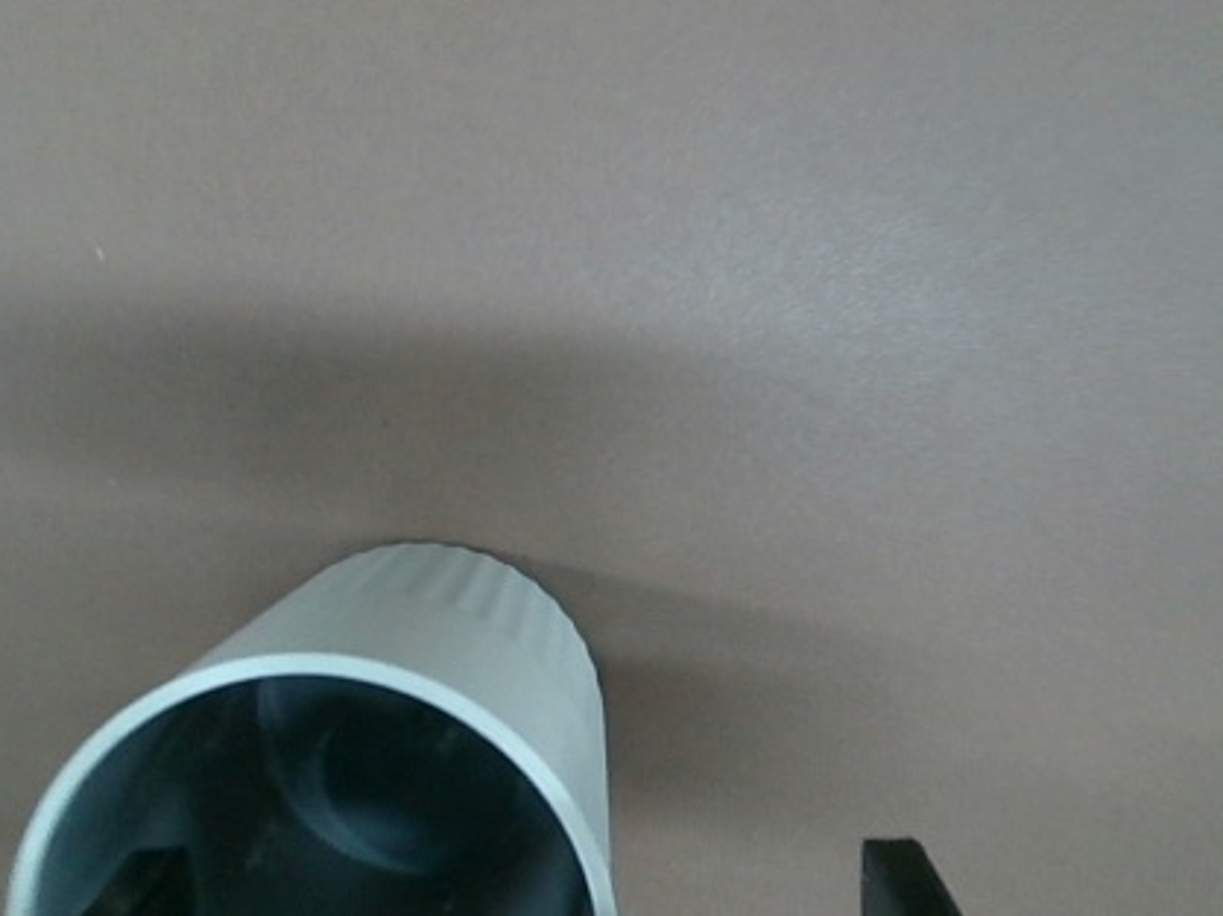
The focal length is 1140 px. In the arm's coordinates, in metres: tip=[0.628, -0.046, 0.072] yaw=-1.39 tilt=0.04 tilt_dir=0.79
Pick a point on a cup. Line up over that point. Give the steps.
Cup: at (349, 844)
Where the gripper would land: (557, 714)
Error right in the image ≈ -0.042 m
Error up in the image ≈ -0.023 m
Image right, in the arm's axes = (cos(yaw), sin(yaw)) = (cos(-1.39), sin(-1.39)) = (0.180, -0.984)
Image up, in the arm's axes = (-sin(yaw), cos(yaw)) = (0.984, 0.180)
Move = error right * image right + error up * image up = -0.042 * (0.180, -0.984) + (-0.023) * (0.984, 0.180) = (-0.030, 0.037) m
Target = tip + move = (0.628, -0.046) + (-0.030, 0.037) = (0.598, -0.009) m
Length of the move = sqrt((-0.030)^2 + 0.037^2) = 0.048 m
Lined up before moving (within 0.02 m)? 0.048 >= 0.02, so no
